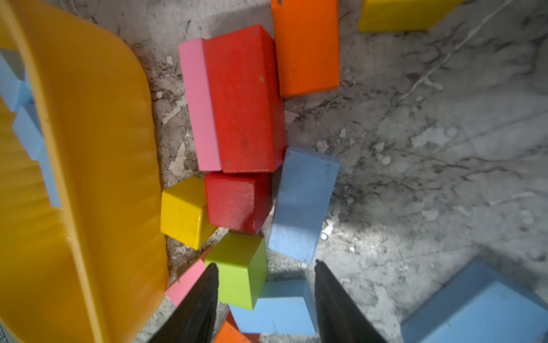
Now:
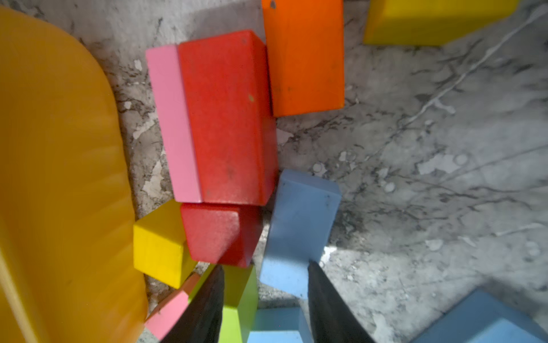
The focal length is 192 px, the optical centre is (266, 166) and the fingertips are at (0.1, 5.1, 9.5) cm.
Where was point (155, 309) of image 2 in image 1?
[174, 280]
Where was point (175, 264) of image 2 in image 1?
[195, 227]
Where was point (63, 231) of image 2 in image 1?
[108, 191]
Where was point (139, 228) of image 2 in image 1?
[167, 194]
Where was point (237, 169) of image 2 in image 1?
[250, 140]
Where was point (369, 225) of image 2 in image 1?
[368, 197]
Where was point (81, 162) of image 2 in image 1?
[123, 137]
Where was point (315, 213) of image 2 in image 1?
[317, 180]
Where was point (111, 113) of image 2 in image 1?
[147, 100]
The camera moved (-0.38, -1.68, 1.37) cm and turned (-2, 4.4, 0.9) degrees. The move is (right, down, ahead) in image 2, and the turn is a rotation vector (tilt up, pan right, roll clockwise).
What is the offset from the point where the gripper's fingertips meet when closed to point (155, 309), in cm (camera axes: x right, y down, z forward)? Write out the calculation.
In image 1: (174, 280)
Lens distortion: small
With the camera's turn undone = (174, 280) rotated by (2, -4.4, -0.9) degrees = (159, 277)
Parallax in y = 277 - 309 = -32 px
Pixels from centre = 277 - 166 = 111 px
Depth = (focal length × move down - pixels from centre × move ahead) / parallax = (192 × (-1.68) - 111 × 1.37) / (-32) = (-322.56 - 152.07) / (-32) = -474.63 / (-32) = 14.8 cm
Right of the camera ≈ -8.6 cm
Down from the camera ≈ 10.4 cm
Offset = (right, down, depth) - fingertips = (-8.6, 10.4, 14.8) - (0.1, 5.1, 9.5) = (-8.7, 5.3, 5.3) cm
Between the fingers? no
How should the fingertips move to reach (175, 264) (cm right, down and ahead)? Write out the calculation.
In image 1: (195, 227)
Lens distortion: small
With the camera's turn undone = (195, 227) rotated by (2, -4.4, -0.9) degrees = (180, 223)
Parallax in y = 223 - 264 = -41 px
Pixels from centre = 223 - 166 = 57 px
Depth = (focal length × move down - pixels from centre × move ahead) / parallax = (192 × (-1.68) - 57 × 1.37) / (-41) = (-322.56 - 78.09) / (-41) = -400.65 / (-41) = 9.8 cm
Right of the camera ≈ -4.7 cm
Down from the camera ≈ 4.7 cm
Offset = (right, down, depth) - fingertips = (-4.7, 4.7, 9.8) - (0.1, 5.1, 9.5) = (-4.8, -0.4, 0.3) cm
Between the fingers? maybe
